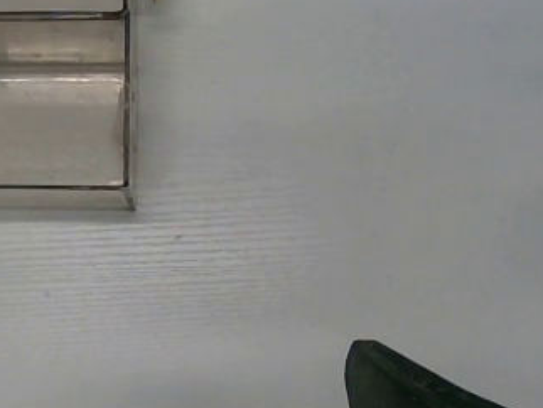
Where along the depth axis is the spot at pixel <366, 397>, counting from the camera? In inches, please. 5.3 inches
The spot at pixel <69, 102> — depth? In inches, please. 13.6 inches
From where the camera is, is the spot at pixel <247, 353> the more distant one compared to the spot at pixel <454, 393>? yes
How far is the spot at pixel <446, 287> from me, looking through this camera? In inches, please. 14.0 inches
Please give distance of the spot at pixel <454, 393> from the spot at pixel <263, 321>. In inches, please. 9.2 inches
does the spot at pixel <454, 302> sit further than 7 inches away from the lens yes
